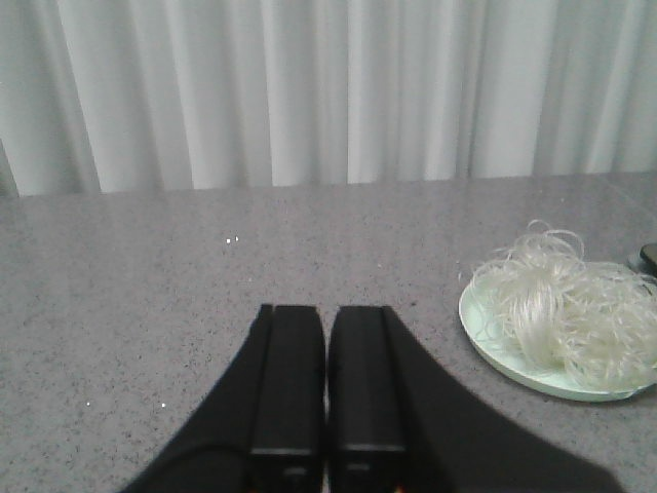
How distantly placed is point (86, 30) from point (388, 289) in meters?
0.56

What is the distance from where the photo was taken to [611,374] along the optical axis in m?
0.40

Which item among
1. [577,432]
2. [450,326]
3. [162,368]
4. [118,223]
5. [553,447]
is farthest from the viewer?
[118,223]

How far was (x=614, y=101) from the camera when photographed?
2.573ft

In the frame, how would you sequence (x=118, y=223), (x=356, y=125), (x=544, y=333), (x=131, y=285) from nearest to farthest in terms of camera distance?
(x=544, y=333), (x=131, y=285), (x=118, y=223), (x=356, y=125)

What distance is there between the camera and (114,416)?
0.42 meters

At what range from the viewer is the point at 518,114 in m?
0.79

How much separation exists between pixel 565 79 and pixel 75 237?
0.76 metres

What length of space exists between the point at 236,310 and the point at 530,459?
494 millimetres

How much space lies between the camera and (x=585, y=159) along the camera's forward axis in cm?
83.8

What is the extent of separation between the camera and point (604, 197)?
2.473 feet

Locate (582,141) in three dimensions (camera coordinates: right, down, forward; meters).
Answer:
(0.416, -0.135, 0.833)

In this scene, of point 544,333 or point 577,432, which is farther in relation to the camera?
point 544,333

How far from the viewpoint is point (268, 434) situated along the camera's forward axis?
74mm

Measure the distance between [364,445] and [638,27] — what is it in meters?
0.85

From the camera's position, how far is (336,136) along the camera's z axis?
81.1 centimetres

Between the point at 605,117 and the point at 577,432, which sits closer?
the point at 577,432

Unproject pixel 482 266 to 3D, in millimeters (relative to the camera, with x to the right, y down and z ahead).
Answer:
(180, 50, 592)

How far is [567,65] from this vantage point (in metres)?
0.78

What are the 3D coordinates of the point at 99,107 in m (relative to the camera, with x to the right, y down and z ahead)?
(-0.350, -0.177, 0.771)

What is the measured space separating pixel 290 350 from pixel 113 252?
0.62m

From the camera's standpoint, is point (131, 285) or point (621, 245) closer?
point (131, 285)

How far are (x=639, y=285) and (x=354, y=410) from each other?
1.478 ft
